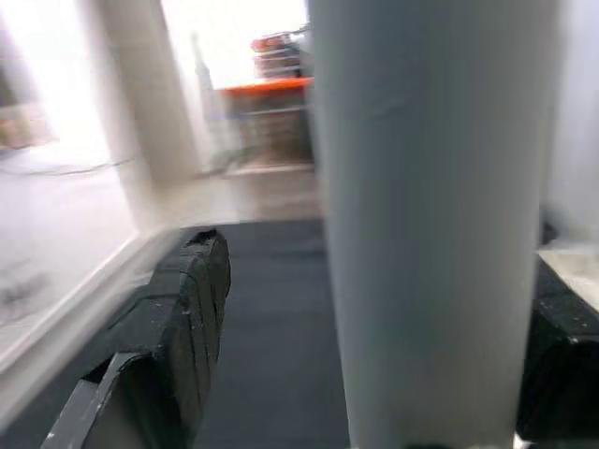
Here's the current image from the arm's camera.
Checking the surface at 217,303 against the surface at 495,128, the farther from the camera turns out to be the surface at 217,303.
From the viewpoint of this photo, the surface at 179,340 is 2.6in away.
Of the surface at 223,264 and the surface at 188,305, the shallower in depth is the surface at 188,305.
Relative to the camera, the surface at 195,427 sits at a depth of 2.7in.
